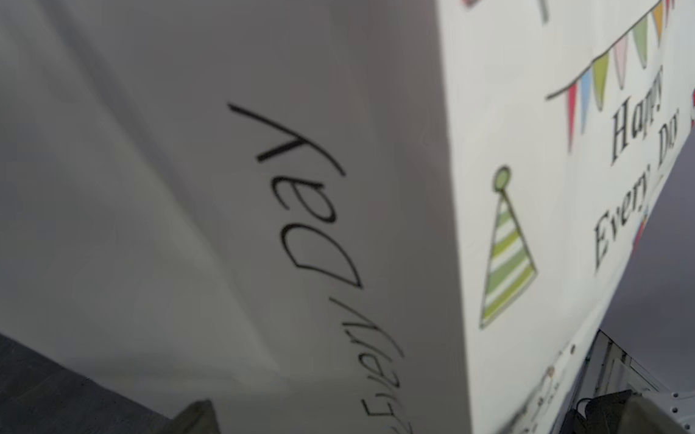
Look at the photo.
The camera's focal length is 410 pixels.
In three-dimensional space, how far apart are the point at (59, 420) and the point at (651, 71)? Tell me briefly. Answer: 50 cm
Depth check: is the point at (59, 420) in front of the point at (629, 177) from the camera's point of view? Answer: no
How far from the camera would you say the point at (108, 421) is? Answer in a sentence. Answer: That's 43 cm.
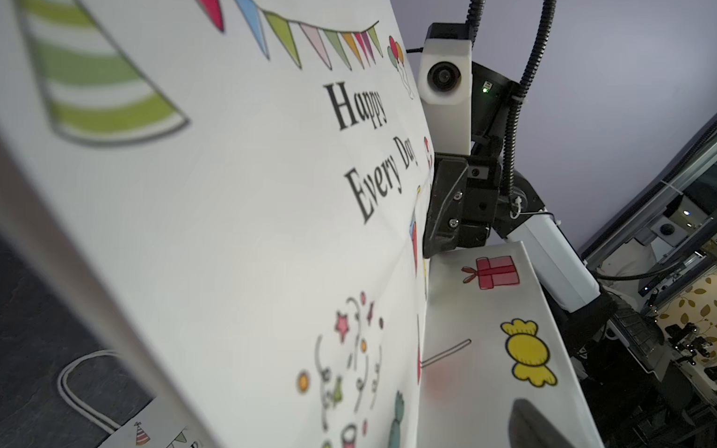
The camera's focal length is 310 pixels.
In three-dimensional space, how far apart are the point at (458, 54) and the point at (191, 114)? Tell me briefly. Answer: 17 cm
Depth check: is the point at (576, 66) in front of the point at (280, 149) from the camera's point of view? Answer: no
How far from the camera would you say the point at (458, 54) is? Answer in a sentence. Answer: That's 18 cm.
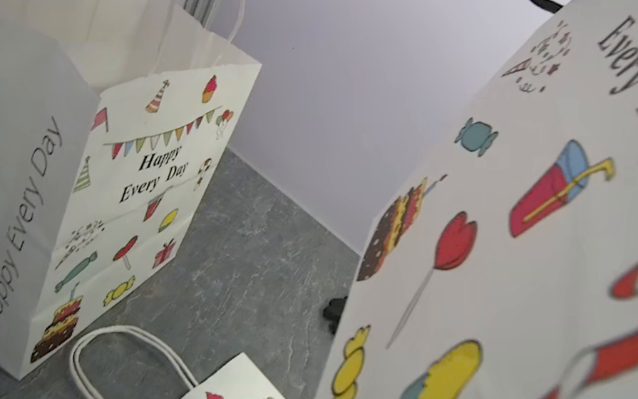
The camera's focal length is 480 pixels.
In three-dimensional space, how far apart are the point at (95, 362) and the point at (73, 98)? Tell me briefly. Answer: 26 cm
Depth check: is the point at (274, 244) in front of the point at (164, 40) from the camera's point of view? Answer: no
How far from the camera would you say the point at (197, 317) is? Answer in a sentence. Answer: That's 58 cm.
